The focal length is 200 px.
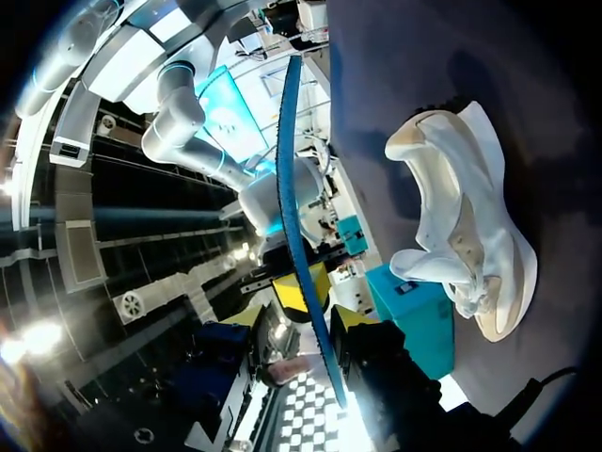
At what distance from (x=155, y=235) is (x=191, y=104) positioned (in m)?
4.997

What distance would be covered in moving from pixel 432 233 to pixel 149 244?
5200mm

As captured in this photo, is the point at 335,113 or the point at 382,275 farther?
the point at 335,113

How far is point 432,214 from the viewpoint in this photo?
187 millimetres

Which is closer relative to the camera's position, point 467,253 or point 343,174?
point 467,253

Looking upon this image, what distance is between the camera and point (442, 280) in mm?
136

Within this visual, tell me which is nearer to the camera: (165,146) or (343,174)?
(165,146)

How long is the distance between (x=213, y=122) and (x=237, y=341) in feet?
6.867

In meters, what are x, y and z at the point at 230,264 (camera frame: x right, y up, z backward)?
(-2.486, -1.211, -6.834)

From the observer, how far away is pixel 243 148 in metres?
1.832

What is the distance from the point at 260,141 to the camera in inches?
71.91

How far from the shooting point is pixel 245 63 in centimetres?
210.2

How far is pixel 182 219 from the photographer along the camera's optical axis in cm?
509.7

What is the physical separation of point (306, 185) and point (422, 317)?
374mm

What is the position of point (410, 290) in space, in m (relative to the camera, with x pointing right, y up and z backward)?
(0.269, -0.145, -0.415)

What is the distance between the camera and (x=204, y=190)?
653.4 cm

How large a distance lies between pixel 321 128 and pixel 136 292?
542.6 cm

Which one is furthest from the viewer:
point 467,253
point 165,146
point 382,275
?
point 382,275

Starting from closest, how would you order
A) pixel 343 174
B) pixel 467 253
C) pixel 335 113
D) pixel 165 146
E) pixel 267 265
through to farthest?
pixel 467 253
pixel 267 265
pixel 165 146
pixel 335 113
pixel 343 174

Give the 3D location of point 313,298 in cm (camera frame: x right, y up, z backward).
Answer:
(0.7, -3.2, -9.1)

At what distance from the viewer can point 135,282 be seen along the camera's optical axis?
10.104ft

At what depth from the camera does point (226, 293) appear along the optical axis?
605.5cm

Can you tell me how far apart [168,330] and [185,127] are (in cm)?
483.8
